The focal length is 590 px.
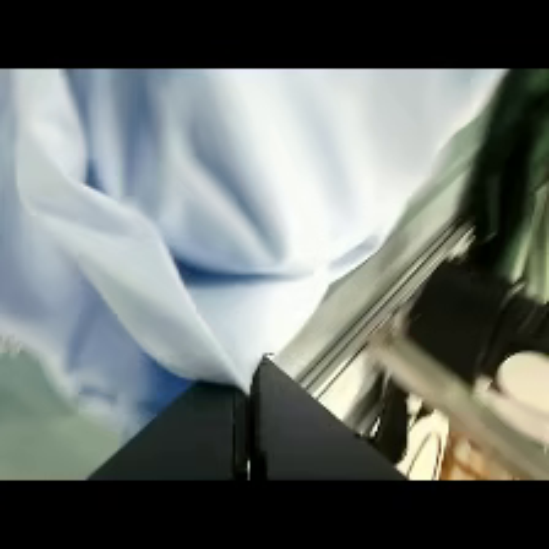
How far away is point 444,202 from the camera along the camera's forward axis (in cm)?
56.8

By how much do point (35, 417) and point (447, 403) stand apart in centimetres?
36.4

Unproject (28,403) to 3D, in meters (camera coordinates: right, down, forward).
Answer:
(-0.093, 0.049, 0.242)

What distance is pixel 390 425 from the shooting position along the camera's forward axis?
1.941ft

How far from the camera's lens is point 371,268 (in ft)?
1.599

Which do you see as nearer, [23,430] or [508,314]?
[23,430]

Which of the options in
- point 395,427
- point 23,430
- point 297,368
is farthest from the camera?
point 395,427

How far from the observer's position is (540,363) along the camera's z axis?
477 mm

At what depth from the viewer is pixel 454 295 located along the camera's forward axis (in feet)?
1.791

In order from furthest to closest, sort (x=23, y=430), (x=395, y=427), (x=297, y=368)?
(x=395, y=427), (x=297, y=368), (x=23, y=430)

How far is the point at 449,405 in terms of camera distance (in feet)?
1.643

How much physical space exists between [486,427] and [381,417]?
0.473ft

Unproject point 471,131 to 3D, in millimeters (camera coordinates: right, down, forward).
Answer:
(200, -142, 545)

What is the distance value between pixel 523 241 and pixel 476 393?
0.221m

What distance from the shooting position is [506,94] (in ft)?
1.797

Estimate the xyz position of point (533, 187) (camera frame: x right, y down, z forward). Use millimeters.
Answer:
(283, -99, 601)

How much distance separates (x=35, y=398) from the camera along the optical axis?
0.799 ft

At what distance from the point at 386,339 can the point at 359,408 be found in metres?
0.077

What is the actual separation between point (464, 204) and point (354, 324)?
21.0 cm

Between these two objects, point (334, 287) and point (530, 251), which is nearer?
point (334, 287)

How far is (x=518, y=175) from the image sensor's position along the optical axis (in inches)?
23.51

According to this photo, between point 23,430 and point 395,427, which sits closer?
point 23,430

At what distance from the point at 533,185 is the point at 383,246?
218mm
